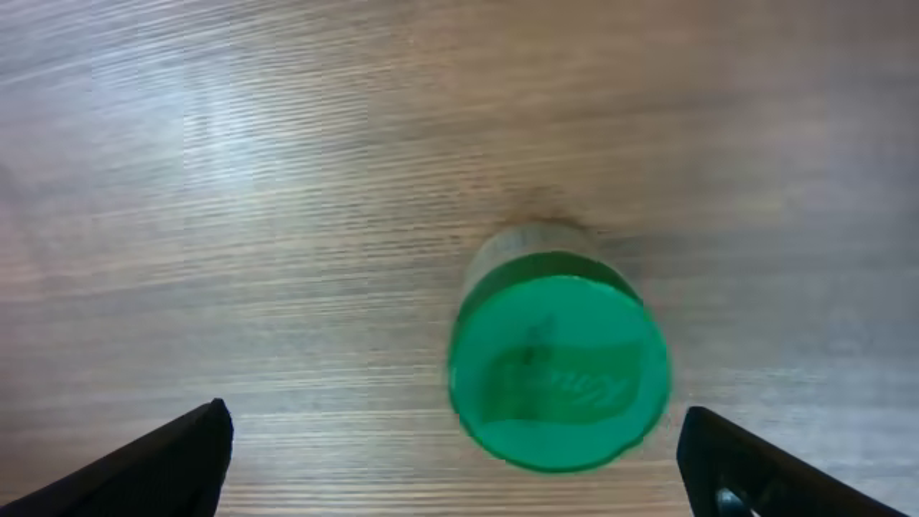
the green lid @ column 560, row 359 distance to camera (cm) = 13.8
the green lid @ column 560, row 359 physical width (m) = 0.065
